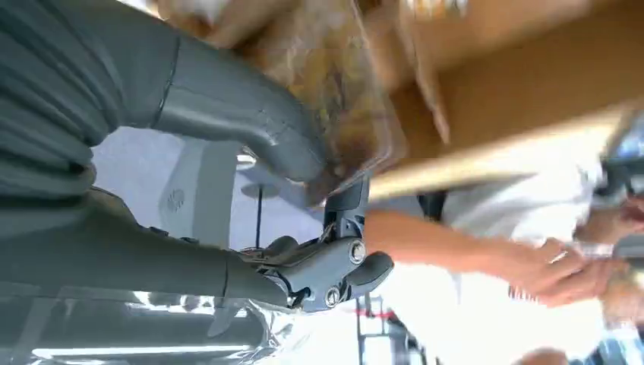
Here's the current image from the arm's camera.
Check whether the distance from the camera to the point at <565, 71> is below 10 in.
Yes.

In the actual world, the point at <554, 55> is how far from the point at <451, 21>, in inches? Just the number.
2.1

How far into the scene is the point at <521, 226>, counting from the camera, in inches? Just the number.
27.1

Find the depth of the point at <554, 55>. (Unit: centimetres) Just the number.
16.2

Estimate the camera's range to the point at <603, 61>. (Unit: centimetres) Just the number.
15.0

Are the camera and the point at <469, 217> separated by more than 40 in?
No.

